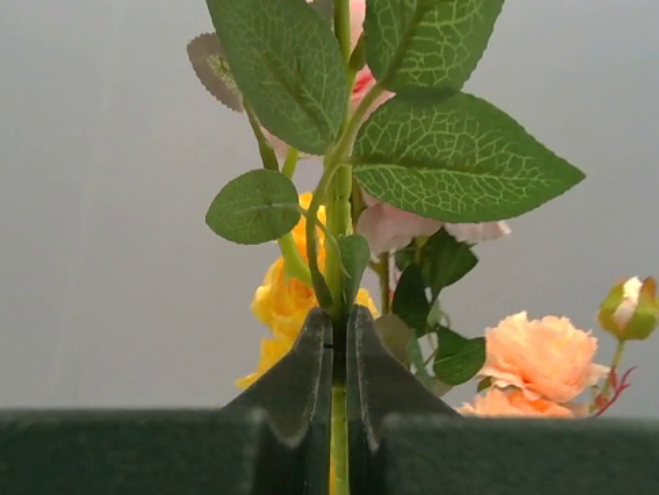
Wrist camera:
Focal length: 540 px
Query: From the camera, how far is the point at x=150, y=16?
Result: I'd estimate 60.9 cm.
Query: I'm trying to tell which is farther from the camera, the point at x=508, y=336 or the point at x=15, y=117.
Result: The more distant is the point at x=15, y=117.
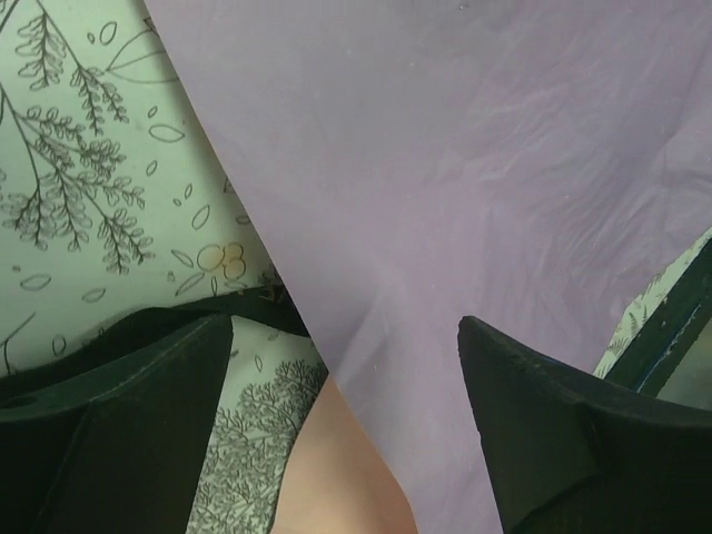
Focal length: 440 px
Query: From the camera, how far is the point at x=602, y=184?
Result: I'd estimate 27.8 cm.
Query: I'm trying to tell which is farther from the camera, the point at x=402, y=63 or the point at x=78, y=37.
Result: The more distant is the point at x=402, y=63.
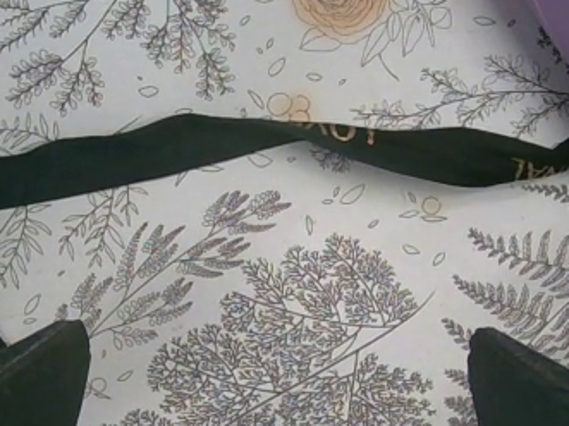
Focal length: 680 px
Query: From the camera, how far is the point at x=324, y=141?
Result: I'd estimate 25.5 cm.
